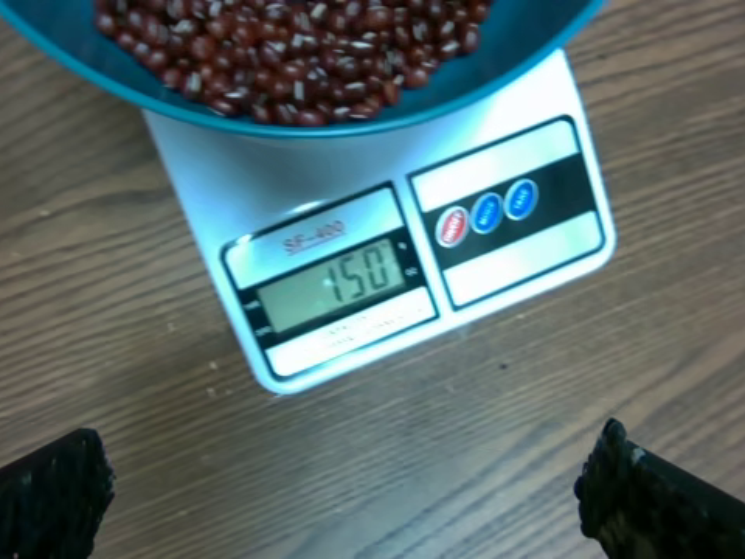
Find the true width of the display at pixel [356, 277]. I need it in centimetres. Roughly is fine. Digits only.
2
